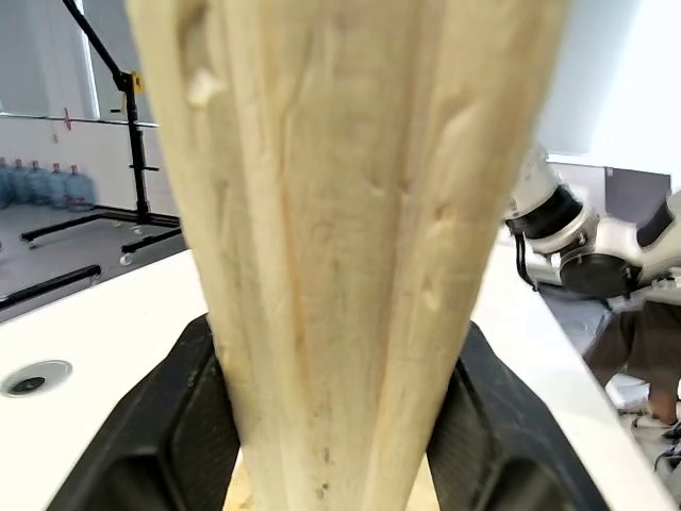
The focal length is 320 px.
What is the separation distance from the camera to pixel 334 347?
0.055m

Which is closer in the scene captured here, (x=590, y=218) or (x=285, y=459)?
(x=285, y=459)

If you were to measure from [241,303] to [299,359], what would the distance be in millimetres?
14

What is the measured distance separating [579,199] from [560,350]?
0.606 feet

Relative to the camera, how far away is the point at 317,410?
62mm

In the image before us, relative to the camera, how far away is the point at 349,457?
6.8 cm

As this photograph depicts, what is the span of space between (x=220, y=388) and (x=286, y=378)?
0.014 metres

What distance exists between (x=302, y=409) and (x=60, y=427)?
12.88 inches

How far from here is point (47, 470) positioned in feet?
0.776

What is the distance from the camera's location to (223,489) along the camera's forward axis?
2.61 inches

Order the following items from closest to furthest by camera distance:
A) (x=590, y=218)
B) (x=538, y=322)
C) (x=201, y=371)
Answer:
1. (x=201, y=371)
2. (x=590, y=218)
3. (x=538, y=322)

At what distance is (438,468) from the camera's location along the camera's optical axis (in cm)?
6.6

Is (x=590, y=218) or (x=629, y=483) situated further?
(x=590, y=218)

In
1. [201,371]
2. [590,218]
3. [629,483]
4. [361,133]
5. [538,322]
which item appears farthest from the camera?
[538,322]

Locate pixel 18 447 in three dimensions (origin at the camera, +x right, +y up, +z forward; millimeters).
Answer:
(-255, -133, 249)

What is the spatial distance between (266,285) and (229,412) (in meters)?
0.032

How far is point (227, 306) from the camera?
0.054m

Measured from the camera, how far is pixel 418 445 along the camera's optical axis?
66 millimetres

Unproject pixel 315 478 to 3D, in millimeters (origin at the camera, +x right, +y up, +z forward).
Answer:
(-6, -45, 73)

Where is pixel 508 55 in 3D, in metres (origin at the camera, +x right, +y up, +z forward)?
(0.018, 0.024, 0.035)

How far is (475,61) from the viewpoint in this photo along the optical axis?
35 mm

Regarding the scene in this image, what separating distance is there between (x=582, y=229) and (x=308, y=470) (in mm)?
409
